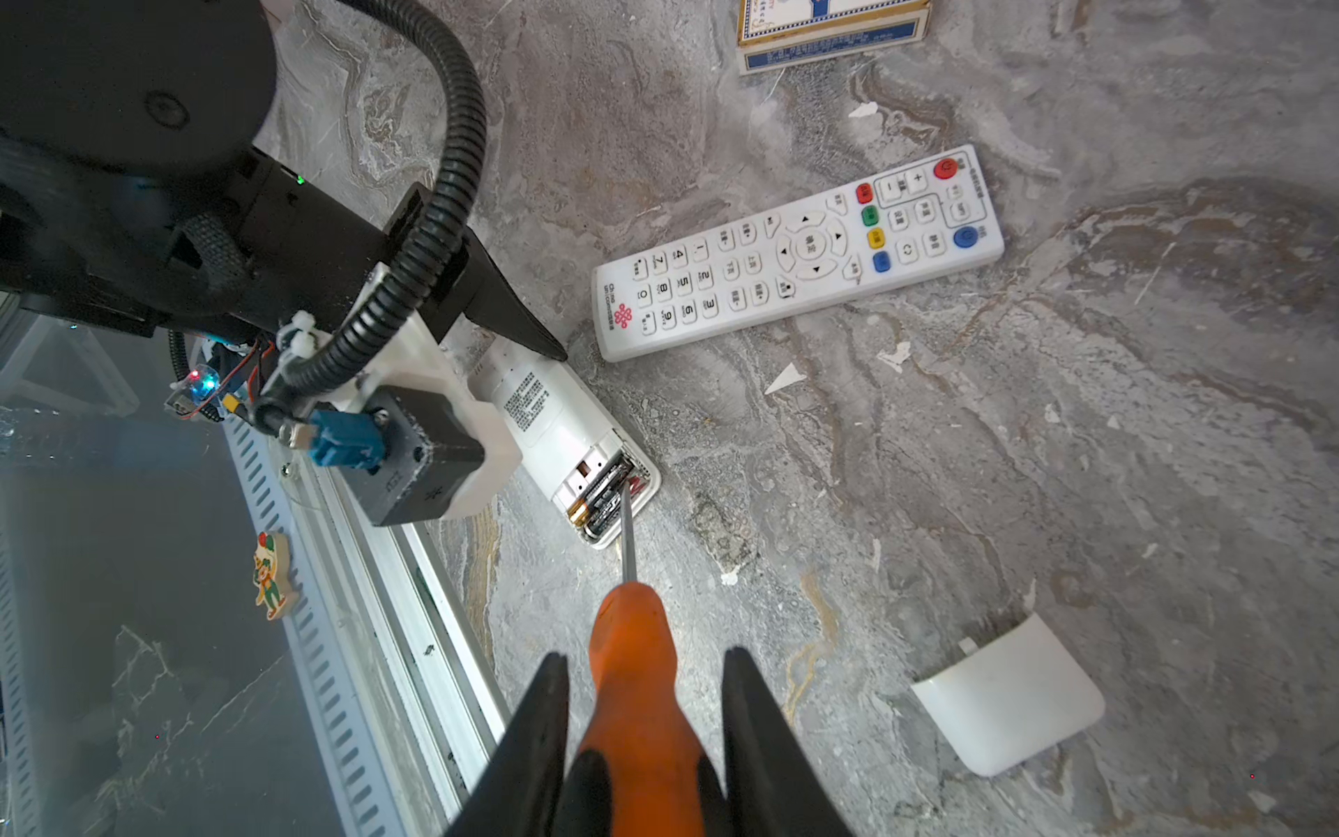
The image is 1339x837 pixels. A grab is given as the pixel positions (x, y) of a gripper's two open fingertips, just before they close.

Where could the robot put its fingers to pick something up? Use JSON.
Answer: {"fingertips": [[755, 202], [789, 357]]}

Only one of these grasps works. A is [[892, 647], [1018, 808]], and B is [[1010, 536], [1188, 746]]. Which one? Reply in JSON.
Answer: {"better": "A", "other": "misses"}

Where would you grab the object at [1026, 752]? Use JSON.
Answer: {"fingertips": [[938, 609], [1065, 776]]}

